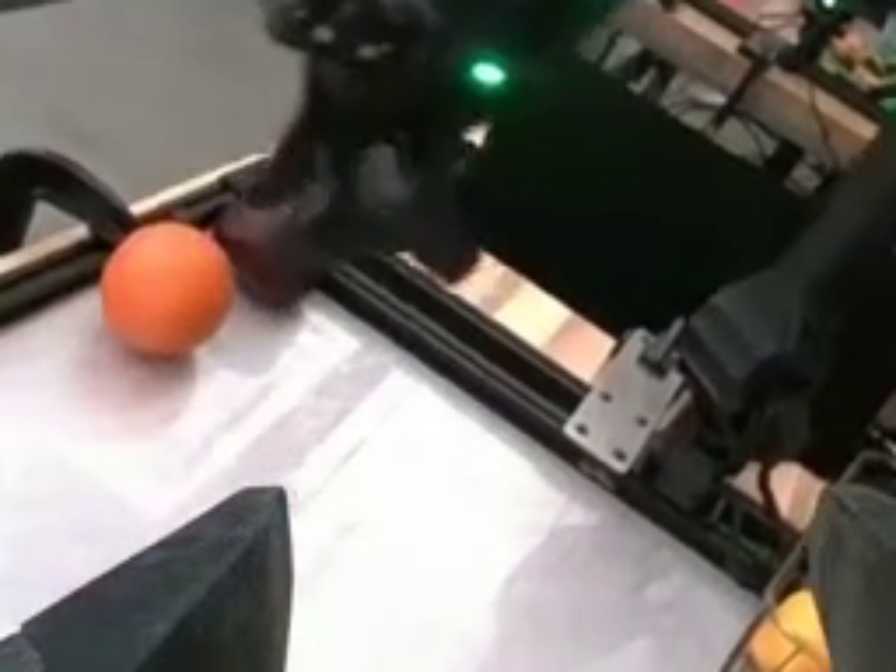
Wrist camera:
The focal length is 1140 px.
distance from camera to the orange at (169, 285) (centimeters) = 63
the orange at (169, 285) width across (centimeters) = 8
